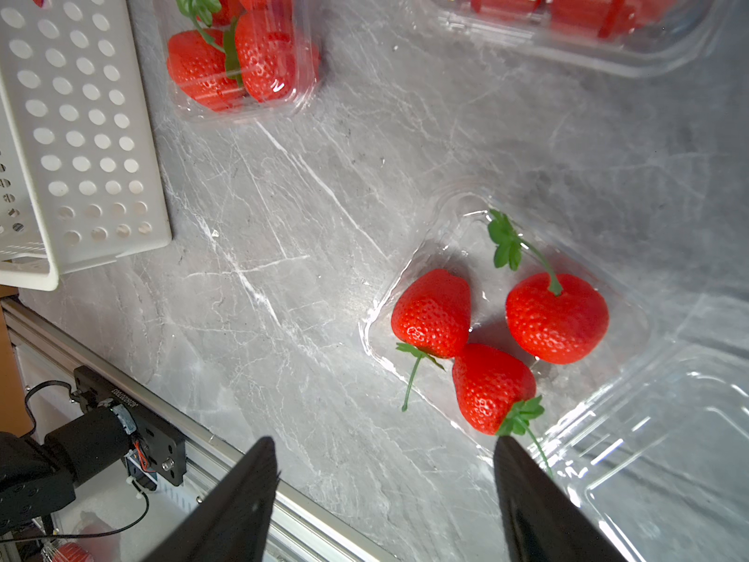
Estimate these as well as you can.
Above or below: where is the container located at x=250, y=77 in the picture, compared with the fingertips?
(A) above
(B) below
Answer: (A)
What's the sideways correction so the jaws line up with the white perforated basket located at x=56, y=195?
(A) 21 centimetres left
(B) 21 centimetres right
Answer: (A)
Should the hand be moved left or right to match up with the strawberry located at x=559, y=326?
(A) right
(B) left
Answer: (A)
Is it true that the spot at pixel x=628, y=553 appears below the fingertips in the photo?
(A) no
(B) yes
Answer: (B)
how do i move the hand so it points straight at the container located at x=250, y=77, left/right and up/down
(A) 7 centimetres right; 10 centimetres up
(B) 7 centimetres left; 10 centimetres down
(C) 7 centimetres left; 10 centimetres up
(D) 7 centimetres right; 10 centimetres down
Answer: (C)
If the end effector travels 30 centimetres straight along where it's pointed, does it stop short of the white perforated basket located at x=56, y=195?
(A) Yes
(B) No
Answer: (B)
